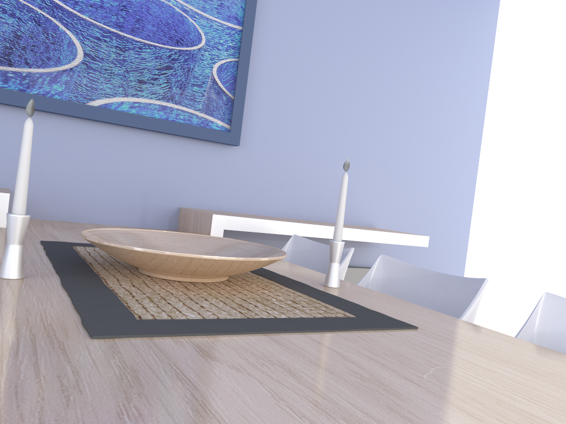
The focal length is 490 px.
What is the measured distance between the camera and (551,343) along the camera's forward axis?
3.72ft

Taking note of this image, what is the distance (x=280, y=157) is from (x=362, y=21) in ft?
3.29

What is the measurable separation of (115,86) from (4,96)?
17.8 inches

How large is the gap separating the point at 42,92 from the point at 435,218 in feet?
8.27

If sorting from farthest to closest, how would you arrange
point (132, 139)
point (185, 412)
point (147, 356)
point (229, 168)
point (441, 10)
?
point (441, 10), point (229, 168), point (132, 139), point (147, 356), point (185, 412)

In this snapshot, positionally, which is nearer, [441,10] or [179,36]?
[179,36]

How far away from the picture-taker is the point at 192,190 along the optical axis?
8.30ft

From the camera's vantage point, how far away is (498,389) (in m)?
0.64

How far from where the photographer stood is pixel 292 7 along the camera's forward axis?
2730 mm

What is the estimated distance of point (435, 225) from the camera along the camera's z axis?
11.2ft

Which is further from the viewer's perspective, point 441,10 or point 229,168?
point 441,10

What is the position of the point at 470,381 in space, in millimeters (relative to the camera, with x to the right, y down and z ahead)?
(252, 228, 658)

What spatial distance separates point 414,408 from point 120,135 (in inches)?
82.6

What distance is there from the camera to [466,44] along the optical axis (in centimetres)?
341

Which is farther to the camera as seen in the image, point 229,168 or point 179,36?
point 229,168

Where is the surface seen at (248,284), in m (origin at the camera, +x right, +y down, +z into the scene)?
(-0.08, 0.18, 1.18)

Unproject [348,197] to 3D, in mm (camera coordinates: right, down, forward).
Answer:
(404, -90, 3021)

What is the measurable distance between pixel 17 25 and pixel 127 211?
92 cm

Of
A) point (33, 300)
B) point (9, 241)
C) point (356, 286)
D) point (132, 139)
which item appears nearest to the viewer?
point (33, 300)

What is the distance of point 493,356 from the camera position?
2.63ft

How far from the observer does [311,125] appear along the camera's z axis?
285cm

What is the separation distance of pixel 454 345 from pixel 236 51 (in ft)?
6.73

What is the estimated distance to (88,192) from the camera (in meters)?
2.29
